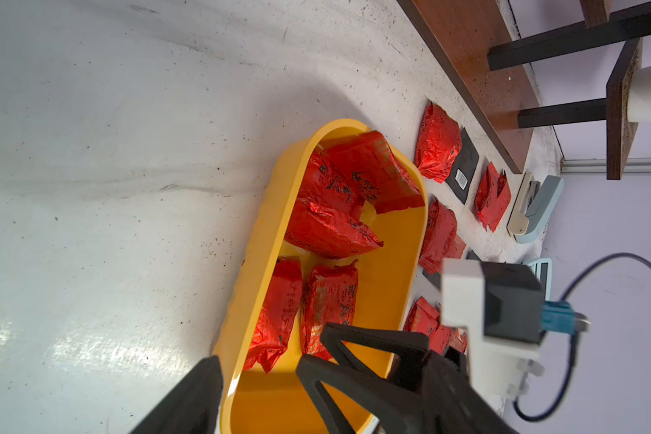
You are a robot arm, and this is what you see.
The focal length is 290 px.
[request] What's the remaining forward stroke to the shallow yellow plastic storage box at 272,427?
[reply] 70 millimeters.
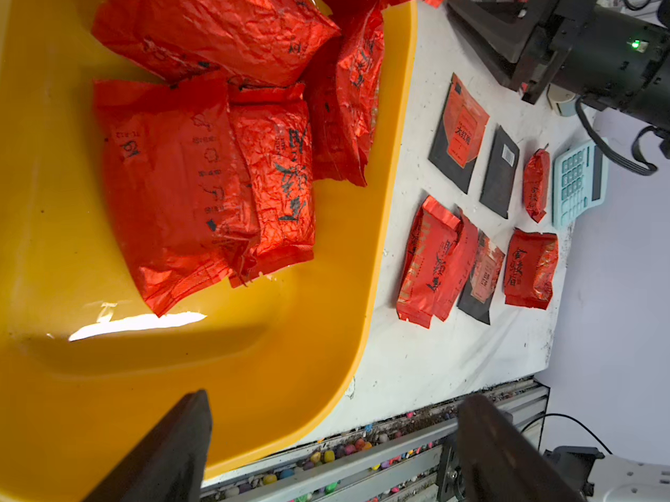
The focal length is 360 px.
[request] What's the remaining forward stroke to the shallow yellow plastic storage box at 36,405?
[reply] 30 millimeters.
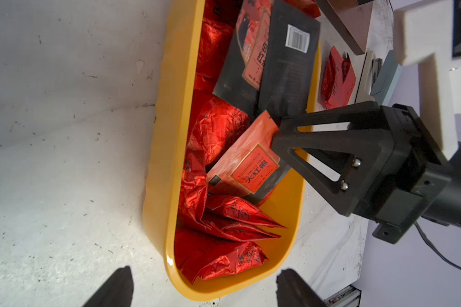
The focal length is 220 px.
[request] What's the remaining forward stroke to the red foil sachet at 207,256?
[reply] 55 millimeters.
